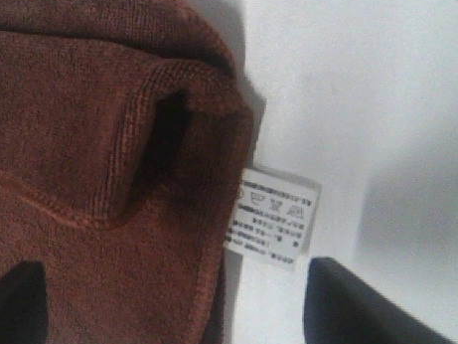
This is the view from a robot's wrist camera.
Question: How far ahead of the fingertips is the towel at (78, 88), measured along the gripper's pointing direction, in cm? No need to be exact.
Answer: about 5 cm

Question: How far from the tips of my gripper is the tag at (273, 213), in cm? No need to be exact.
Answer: about 4 cm

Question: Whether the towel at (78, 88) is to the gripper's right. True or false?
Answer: false

